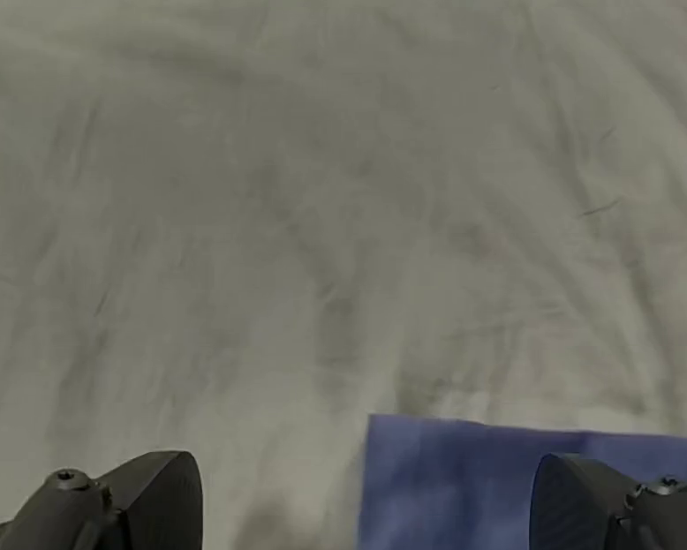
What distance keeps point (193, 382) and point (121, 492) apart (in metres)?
0.057

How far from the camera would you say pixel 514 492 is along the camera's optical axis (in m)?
0.126

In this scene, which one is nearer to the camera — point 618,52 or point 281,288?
point 281,288

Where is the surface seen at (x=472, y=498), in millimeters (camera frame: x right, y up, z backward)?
(34, -61, -126)

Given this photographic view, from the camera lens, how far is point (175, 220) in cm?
17.1

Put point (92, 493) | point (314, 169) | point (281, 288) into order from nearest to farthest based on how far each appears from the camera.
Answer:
point (92, 493) → point (281, 288) → point (314, 169)

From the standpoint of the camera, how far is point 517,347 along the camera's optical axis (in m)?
0.149

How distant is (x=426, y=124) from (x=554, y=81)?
3.03 inches

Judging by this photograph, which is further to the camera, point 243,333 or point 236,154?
point 236,154

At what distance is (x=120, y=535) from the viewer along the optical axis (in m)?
0.076

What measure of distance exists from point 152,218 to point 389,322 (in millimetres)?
91

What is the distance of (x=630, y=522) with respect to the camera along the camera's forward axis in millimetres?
71

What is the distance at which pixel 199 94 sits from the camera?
0.204 m

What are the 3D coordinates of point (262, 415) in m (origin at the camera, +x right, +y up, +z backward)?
(-0.023, -0.040, -0.139)

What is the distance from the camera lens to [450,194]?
179 millimetres

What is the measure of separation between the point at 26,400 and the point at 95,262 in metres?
0.053

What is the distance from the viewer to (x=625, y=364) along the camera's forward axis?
0.146 metres

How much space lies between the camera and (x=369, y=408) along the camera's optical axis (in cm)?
14.0

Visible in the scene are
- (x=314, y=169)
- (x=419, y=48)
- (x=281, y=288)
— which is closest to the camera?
(x=281, y=288)

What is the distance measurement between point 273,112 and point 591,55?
0.173 m

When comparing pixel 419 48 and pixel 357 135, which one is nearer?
pixel 357 135

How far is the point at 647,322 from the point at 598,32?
0.187 meters

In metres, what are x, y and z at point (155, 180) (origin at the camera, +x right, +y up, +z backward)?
(-0.071, 0.035, -0.180)
